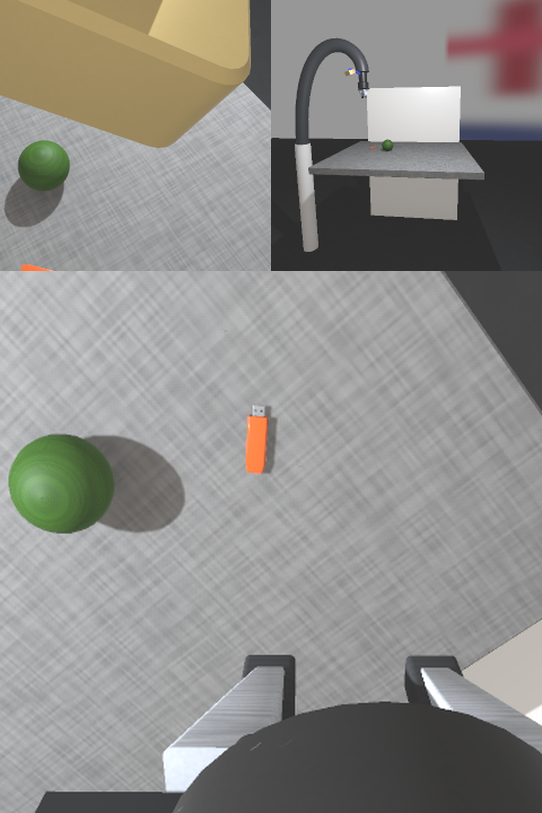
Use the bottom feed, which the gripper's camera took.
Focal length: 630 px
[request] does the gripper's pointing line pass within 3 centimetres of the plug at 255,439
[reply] No.
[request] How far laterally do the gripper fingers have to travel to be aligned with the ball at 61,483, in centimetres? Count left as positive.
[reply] 15.4
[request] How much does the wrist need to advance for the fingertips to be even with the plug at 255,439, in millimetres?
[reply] 288
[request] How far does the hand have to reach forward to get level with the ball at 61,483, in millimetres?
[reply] 237
